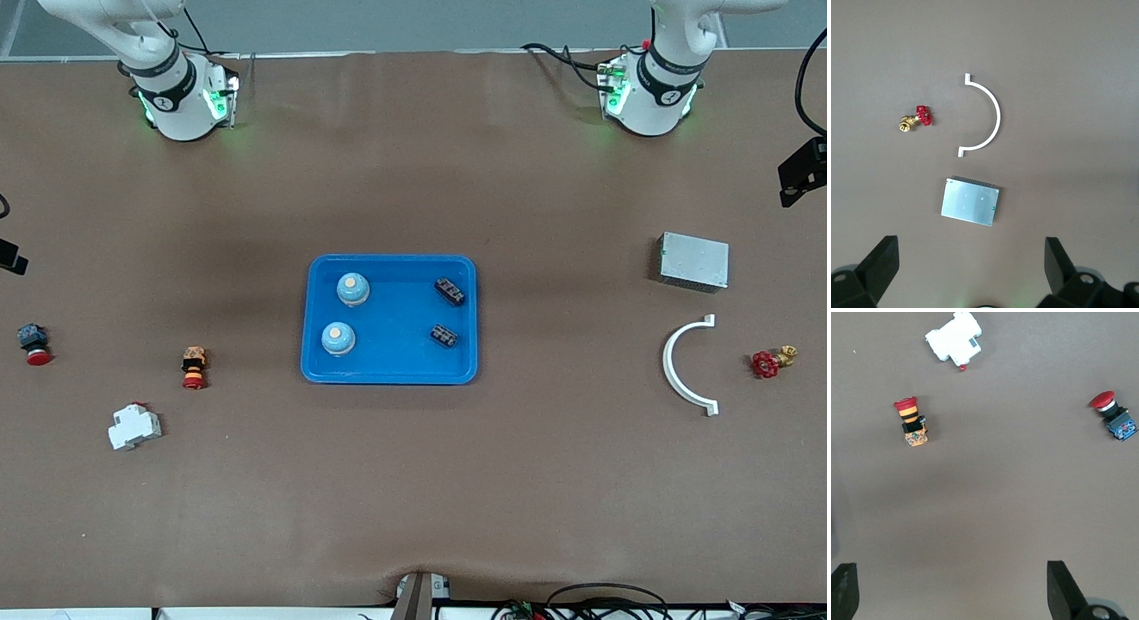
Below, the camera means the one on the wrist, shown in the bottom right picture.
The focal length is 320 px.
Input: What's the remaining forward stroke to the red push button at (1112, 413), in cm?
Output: About 35.2 cm.
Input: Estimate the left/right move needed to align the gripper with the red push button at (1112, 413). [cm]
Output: 23.3 cm right.
